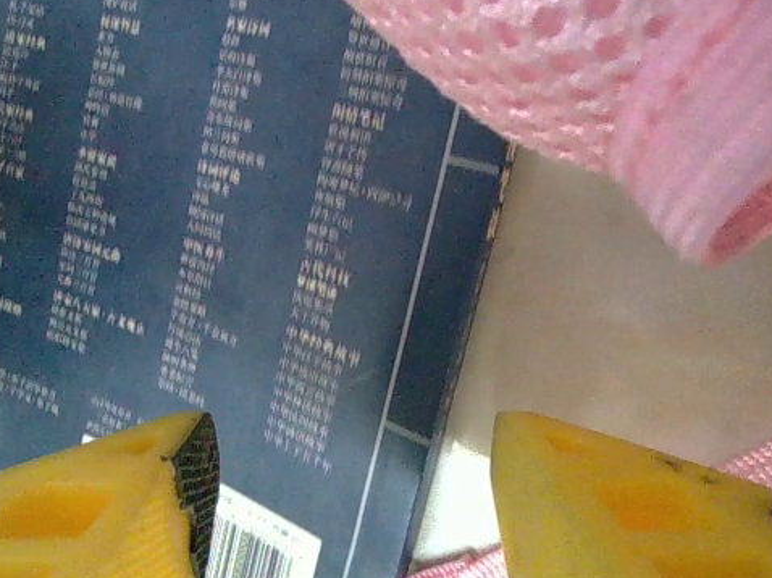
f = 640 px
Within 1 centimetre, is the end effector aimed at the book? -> nope
